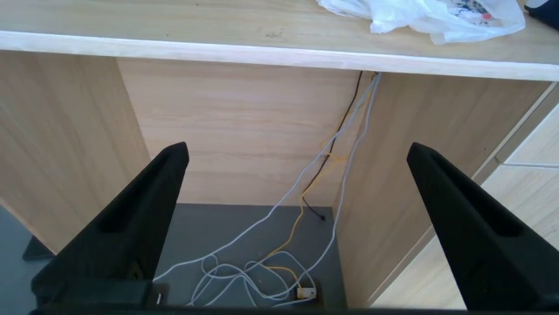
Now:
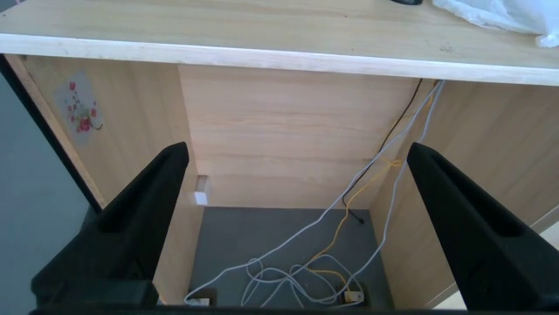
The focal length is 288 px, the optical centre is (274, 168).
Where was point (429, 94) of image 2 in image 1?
[368, 87]
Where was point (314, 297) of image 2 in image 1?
[266, 293]
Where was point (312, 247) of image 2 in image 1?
[269, 243]
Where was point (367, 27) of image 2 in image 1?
[193, 12]
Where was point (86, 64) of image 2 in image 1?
out of view
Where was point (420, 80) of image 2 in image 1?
[360, 74]
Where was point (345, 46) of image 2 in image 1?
[155, 30]
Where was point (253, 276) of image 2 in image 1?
[207, 271]
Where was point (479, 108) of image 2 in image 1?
[404, 101]
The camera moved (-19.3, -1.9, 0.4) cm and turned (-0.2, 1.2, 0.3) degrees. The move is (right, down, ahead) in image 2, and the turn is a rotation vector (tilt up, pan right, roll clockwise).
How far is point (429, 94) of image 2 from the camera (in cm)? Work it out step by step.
Same point in image 1: (368, 87)
Lens distortion: small
Without the rotation = (368, 87) rotated by (0.2, -1.2, -0.3) degrees = (361, 86)
Shift in x = 361 - 429 = -68 px
Pixels from centre = 361 - 274 = 87 px
Depth = (focal length * move right - pixels from centre * move ahead) / shift = (288 * (-19.3) - 87 * 0.4) / (-68) = (-5558.4 - 34.8) / (-68) = -5593.2 / (-68) = 82.3 cm
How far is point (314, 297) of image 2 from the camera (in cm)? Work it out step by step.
Same point in image 1: (266, 293)
Lens distortion: small
Without the rotation = (266, 293) rotated by (0.2, -1.2, -0.3) degrees = (261, 292)
Shift in x = 261 - 314 = -53 px
Pixels from centre = 261 - 274 = -13 px
Depth = (focal length * move right - pixels from centre * move ahead) / shift = (288 * (-19.3) - (-13) * 0.4) / (-53) = (-5558.4 - (-5.2)) / (-53) = -5553.2 / (-53) = 104.8 cm
